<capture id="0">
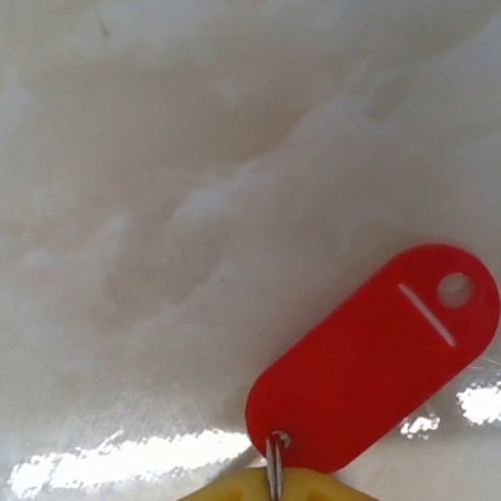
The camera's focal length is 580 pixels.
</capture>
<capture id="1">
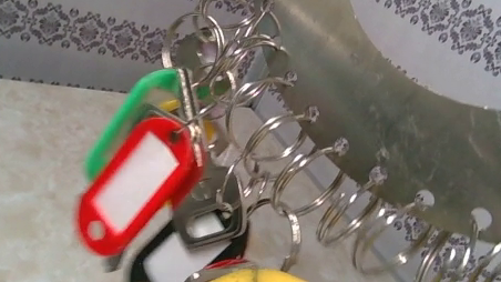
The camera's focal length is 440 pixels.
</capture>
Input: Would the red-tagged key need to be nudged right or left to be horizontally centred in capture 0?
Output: left
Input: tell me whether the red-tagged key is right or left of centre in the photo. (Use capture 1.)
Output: left
